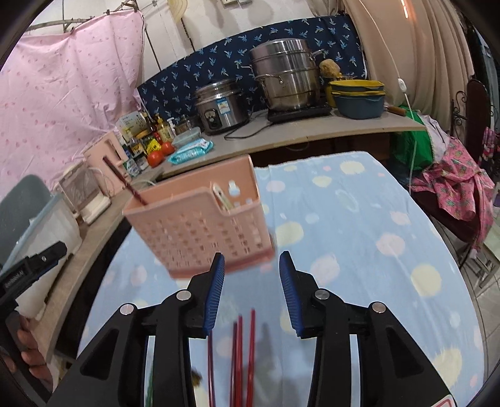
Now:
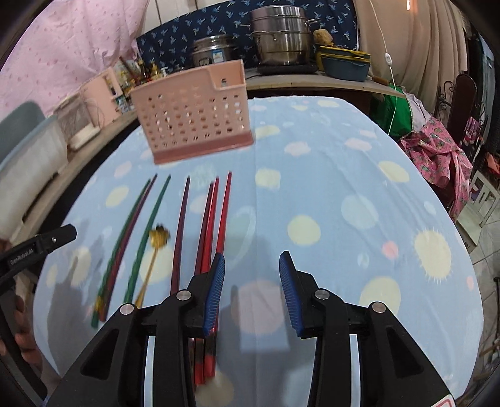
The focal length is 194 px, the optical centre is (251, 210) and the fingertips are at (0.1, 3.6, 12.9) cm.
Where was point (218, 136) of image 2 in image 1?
[235, 257]
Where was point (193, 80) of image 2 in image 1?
[195, 206]
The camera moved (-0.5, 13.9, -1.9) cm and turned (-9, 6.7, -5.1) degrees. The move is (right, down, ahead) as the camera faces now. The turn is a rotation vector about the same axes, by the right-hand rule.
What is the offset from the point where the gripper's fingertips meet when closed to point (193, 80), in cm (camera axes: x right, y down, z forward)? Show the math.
Same point in image 1: (195, 206)
Lens distortion: too large to triangulate
Estimated depth ≈ 22.1 cm
Right of the camera ≈ -8.2 cm
Down from the camera ≈ -18.4 cm
Offset = (right, down, depth) - fingertips = (-8.2, -18.4, 22.1) - (0.1, 3.6, 12.9) = (-8.3, -22.0, 9.2) cm
Between the fingers? no
